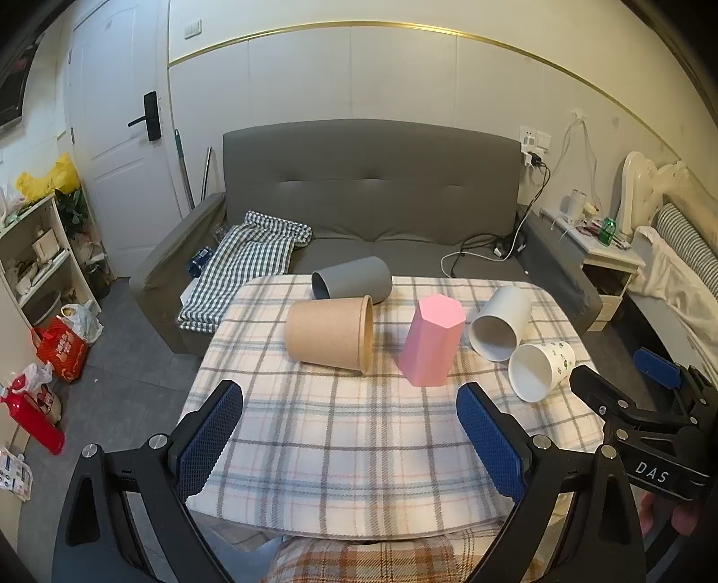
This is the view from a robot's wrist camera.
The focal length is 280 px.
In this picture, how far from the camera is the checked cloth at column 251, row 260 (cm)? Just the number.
79.3

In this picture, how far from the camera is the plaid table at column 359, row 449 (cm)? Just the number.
24.7

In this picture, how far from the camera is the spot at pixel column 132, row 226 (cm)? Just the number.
116.3

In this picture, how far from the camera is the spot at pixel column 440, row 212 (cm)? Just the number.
92.9

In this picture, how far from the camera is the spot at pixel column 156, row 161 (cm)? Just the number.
94.2

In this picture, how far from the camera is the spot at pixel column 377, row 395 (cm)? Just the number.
29.7

